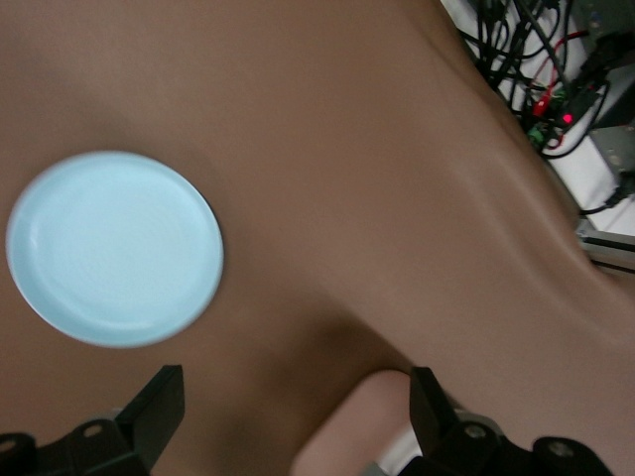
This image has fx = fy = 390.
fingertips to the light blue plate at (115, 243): left: 7.5 in, up: 1.7 in, forward: 8.4 in
